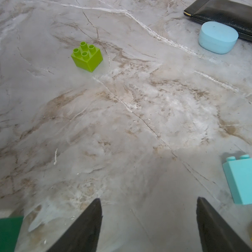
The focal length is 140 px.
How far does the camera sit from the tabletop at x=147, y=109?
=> 191 millimetres.
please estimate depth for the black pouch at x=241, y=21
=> 203 millimetres.
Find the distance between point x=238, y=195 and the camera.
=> 120 millimetres.
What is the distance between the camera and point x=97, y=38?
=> 271 millimetres.
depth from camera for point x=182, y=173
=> 150 millimetres.
